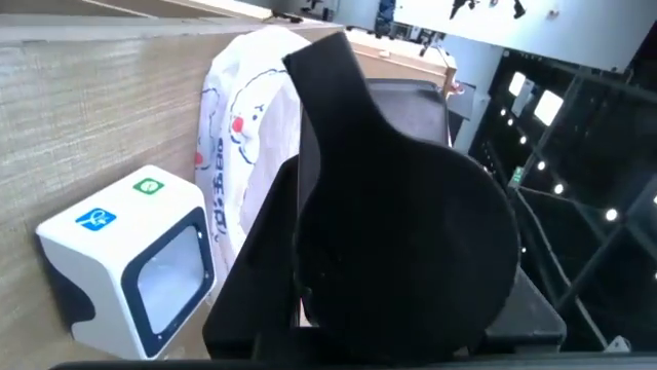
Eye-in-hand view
farther object (the scanner | the shopping bag):
shopping bag
the scanner grip opening (inches):
3.9
